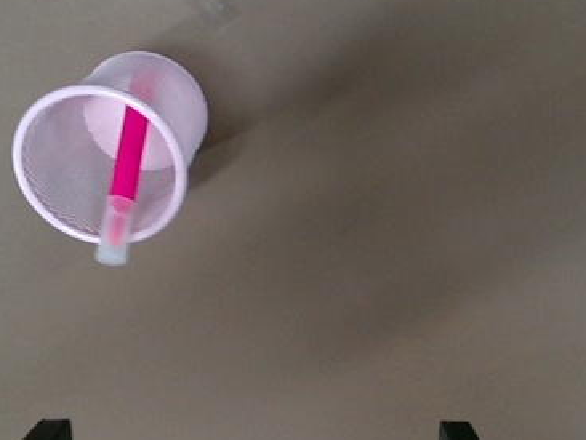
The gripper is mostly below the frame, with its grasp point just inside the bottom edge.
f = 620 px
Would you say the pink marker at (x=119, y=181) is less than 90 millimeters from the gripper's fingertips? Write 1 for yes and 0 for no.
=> 0
